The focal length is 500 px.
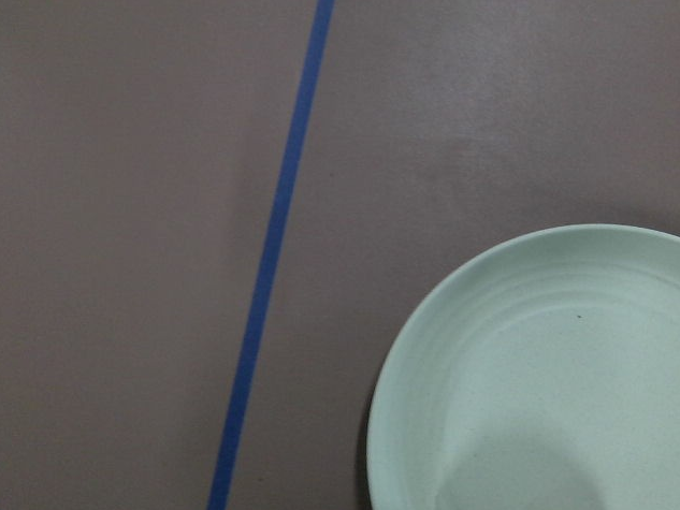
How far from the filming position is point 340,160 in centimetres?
29.1

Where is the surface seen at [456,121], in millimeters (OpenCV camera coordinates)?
(68, -78, 289)

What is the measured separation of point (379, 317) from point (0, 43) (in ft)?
0.98

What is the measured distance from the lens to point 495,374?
26.2 centimetres

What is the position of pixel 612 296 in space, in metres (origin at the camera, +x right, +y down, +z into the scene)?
(0.144, 0.022, 0.261)

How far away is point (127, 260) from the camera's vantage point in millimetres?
293

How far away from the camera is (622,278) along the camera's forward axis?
258 mm

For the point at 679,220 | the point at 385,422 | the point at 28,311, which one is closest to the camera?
the point at 385,422

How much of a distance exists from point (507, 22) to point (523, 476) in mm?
256

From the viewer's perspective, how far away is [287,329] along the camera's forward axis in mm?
281

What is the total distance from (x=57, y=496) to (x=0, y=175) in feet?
0.64

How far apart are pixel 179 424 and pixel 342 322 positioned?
4.25 inches

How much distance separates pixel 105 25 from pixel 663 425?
0.40 m

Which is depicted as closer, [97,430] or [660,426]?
[660,426]

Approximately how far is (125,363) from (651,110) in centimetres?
33.4

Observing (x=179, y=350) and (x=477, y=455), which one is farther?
(x=179, y=350)

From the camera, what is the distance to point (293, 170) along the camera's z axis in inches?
11.51

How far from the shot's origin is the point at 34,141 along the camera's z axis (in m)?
0.31

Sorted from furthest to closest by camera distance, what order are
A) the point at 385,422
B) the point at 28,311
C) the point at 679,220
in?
1. the point at 28,311
2. the point at 679,220
3. the point at 385,422

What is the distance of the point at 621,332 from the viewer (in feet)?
0.86

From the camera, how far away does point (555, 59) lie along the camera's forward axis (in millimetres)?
289

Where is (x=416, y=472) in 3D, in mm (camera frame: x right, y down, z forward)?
(38, 110, 250)

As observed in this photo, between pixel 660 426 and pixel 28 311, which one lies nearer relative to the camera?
pixel 660 426
